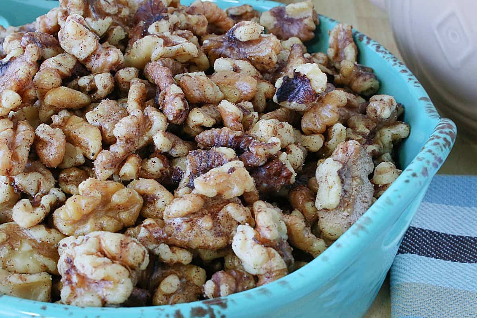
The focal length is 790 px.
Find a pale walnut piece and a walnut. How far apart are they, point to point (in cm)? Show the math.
Pale walnut piece: at (343, 189), depth ≈ 21.0 cm
Walnut: at (195, 222), depth ≈ 19.5 cm
Gap in the image plane ≈ 3.9 cm
Depth gap = 21.0 − 19.5 = 1.5 cm
Straight-line distance = √(gap in the image plane² + depth gap²) = √(3.9² + 1.5²) = 4.2 cm
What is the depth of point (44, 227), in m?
0.200
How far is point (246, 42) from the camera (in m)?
0.244
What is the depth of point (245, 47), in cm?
24.3
